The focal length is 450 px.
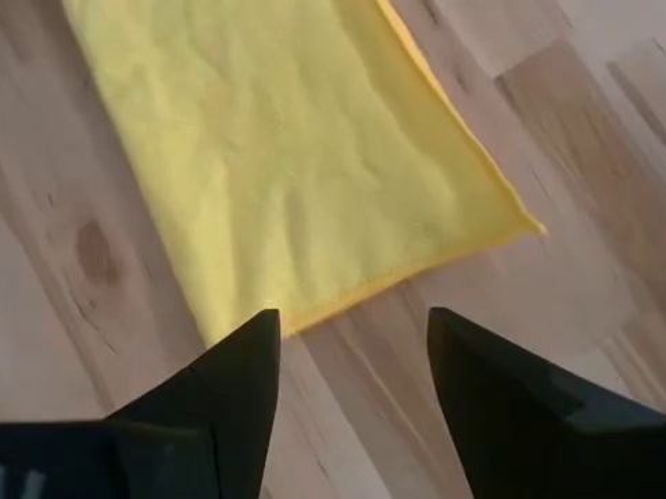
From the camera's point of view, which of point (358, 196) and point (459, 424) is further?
point (358, 196)

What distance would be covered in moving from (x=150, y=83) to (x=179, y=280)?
0.097m

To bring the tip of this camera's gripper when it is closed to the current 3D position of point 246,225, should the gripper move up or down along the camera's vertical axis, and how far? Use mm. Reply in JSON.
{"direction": "up", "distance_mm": 30}

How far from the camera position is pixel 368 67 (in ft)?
0.683

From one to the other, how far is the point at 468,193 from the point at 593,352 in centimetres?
8.4

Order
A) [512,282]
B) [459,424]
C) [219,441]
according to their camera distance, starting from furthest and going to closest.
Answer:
[512,282]
[459,424]
[219,441]

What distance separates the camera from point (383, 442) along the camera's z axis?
19.0cm

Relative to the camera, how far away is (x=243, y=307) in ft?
0.652

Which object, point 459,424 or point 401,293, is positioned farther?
point 401,293

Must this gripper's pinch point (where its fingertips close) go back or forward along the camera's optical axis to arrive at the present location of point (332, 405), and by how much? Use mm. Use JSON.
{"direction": "forward", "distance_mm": 83}

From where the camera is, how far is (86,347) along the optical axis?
20.0 cm

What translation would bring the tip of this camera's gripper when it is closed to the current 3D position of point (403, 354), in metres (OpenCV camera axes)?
(0.024, 0.026, 0.084)

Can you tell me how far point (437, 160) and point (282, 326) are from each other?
0.101 m

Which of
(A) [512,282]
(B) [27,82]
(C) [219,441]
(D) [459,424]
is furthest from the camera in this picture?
(B) [27,82]

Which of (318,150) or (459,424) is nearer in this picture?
(459,424)

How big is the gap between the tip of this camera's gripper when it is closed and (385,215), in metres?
0.098

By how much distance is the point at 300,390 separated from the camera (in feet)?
0.635

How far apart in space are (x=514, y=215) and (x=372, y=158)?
66 mm

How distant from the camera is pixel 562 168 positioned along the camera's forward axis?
7.82 inches

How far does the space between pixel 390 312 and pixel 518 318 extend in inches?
2.11

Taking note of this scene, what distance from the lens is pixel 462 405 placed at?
0.282 feet

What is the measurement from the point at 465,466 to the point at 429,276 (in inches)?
4.51

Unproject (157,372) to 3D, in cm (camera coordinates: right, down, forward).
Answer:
(-7.9, 5.5, 19.7)

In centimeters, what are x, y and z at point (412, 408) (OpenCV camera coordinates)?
(3.3, 6.7, 19.1)

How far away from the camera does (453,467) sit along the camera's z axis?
187 millimetres

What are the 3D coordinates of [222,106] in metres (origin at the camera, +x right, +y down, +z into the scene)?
(-0.052, -0.068, 0.210)

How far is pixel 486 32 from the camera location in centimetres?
20.7
